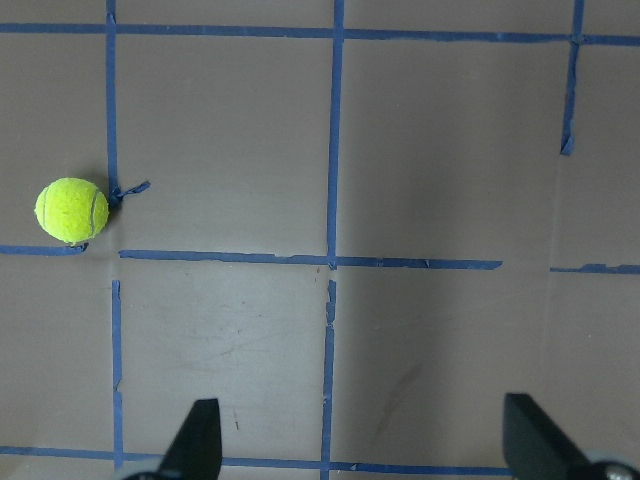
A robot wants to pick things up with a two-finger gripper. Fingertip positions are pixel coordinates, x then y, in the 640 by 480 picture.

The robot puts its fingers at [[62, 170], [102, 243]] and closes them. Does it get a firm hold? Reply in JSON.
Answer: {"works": true}

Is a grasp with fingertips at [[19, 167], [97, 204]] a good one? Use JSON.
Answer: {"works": false, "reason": "finger_hits_object"}

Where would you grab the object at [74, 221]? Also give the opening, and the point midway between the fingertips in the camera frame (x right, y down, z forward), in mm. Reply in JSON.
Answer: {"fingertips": [[71, 168], [83, 250]], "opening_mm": 86, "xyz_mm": [-255, -30, 478]}

